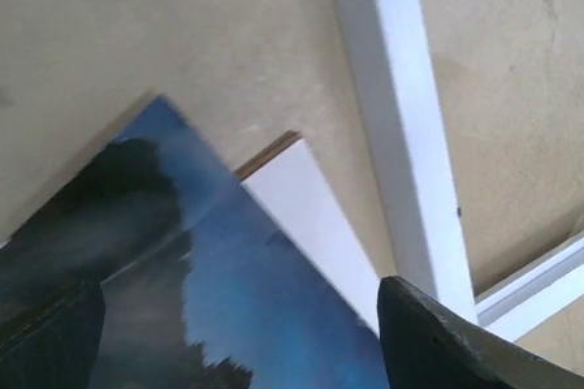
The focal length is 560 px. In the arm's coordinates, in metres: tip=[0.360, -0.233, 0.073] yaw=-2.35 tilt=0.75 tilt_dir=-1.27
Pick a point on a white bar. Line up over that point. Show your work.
White bar: at (428, 208)
Going straight down, the gripper lands at: (183, 239)
Offset right in the image ~ 0.091 m
Offset up in the image ~ 0.007 m
Image right, in the arm's axes = (cos(yaw), sin(yaw)) = (cos(-2.35), sin(-2.35)) = (-0.703, -0.711)
Image up, in the arm's axes = (-sin(yaw), cos(yaw)) = (0.711, -0.703)
Move = offset right * image right + offset up * image up = 0.091 * (-0.703, -0.711) + 0.007 * (0.711, -0.703) = (-0.059, -0.070) m
Target = tip + move = (0.360, -0.233) + (-0.059, -0.070) = (0.301, -0.303) m
Distance to move = sqrt((-0.059)**2 + (-0.070)**2) = 0.092 m
Already lined up (within 0.02 m)? 0.092 >= 0.02, so no
